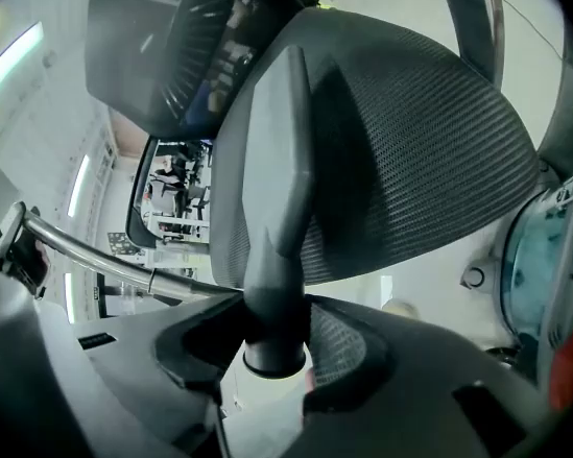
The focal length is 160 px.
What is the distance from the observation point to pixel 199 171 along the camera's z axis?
11.507 feet

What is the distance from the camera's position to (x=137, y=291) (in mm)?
3550

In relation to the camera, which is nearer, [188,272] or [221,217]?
[221,217]

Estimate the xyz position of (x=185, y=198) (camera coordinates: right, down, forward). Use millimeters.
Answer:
(-1412, -412, 1930)

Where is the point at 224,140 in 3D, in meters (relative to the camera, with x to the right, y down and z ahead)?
(-0.152, -0.221, 0.341)

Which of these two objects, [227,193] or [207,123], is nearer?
[227,193]

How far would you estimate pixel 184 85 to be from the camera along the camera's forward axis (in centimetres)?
25.0

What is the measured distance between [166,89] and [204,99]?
0.341 feet

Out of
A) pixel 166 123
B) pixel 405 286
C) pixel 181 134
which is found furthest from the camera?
pixel 405 286

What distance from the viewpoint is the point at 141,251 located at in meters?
1.423

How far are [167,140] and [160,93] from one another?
0.478 feet

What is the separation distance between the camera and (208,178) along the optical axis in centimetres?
276.0

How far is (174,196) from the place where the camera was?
1.854m

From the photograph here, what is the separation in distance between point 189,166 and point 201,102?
4115 millimetres

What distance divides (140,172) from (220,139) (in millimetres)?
241

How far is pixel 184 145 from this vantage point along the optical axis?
1.983 m

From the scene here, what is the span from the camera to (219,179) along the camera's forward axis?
13.09 inches
